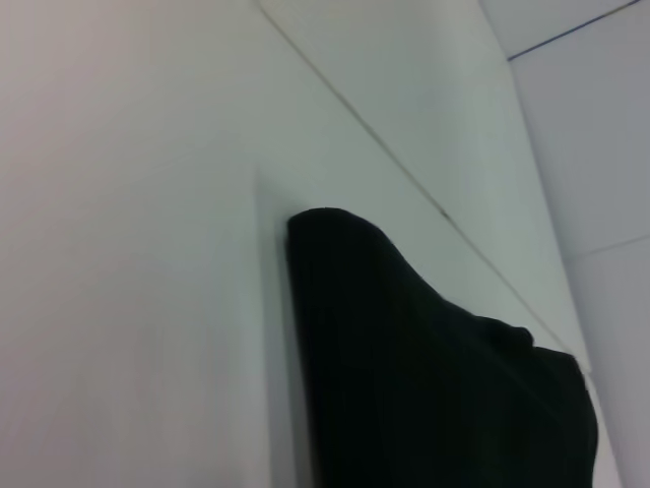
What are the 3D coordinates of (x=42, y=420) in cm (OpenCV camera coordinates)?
(-6.1, 3.8, 13.7)

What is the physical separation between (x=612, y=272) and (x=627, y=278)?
19 millimetres

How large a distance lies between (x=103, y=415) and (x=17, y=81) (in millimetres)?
88

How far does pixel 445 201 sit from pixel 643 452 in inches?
19.56

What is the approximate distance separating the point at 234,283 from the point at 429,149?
302mm

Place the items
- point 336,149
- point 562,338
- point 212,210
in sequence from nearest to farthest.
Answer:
point 212,210
point 336,149
point 562,338

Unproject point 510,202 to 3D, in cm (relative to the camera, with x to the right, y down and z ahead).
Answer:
(21.3, -5.0, 68.9)

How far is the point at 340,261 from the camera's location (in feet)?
0.812

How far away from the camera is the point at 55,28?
0.592 feet

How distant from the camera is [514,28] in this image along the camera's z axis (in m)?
1.010

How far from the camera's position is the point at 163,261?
187mm

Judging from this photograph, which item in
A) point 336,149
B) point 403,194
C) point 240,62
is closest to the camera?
point 240,62

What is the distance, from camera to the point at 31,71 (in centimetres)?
16.7

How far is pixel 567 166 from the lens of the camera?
93.8cm

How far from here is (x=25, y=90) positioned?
0.164 meters

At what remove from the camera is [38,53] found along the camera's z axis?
0.562 ft

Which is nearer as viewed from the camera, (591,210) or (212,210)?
(212,210)

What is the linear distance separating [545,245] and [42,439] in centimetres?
75.4

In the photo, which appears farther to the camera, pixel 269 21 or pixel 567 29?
pixel 567 29

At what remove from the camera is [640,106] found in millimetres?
902

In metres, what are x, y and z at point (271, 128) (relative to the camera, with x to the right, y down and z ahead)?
(-0.020, -0.053, 0.273)

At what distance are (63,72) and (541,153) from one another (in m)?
0.900
